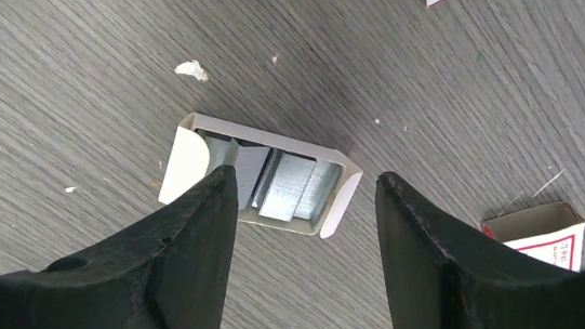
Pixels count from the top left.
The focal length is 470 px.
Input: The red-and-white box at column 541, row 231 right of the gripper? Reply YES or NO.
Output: YES
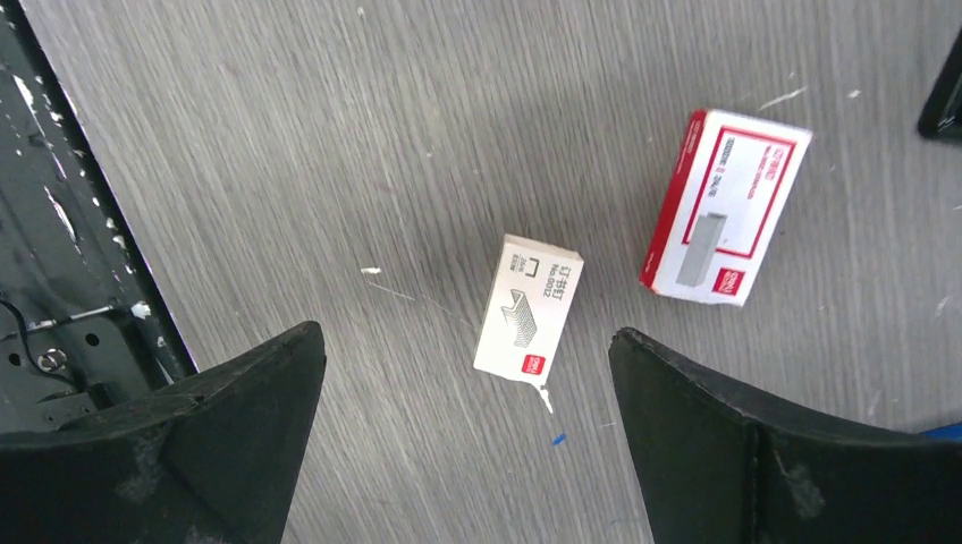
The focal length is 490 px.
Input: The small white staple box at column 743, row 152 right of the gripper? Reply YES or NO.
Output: YES
